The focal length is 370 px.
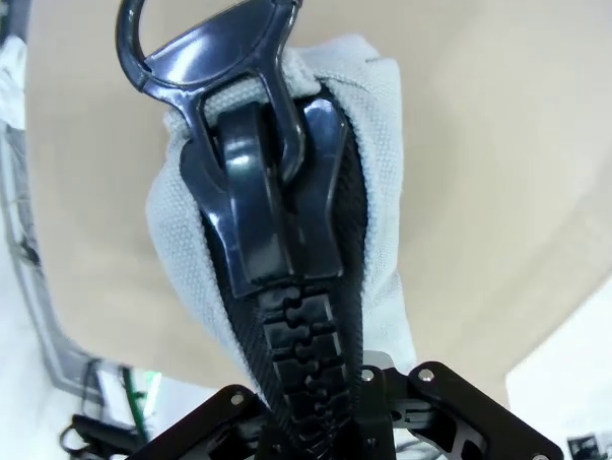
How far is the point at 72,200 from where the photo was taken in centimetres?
19.8

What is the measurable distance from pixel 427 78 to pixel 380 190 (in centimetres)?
10.6

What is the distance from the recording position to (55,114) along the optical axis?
16.2 cm

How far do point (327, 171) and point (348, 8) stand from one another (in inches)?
4.20

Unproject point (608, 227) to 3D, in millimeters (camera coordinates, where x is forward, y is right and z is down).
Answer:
(203, 219, -2)

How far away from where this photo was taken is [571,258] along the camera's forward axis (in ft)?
0.725

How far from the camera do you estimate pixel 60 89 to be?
15.3cm

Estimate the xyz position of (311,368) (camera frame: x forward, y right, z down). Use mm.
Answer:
(72, 1, 28)

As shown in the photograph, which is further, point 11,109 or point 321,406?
point 11,109

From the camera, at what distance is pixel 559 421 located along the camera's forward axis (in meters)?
0.300

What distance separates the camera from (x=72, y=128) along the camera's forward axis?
168 mm

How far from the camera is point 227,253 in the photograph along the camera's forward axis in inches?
2.69

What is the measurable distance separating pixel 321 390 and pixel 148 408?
20.88 inches

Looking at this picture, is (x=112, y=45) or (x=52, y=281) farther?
(x=52, y=281)

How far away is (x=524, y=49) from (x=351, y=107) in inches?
5.11

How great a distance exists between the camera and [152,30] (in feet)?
0.457

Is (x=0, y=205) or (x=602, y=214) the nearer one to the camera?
(x=602, y=214)
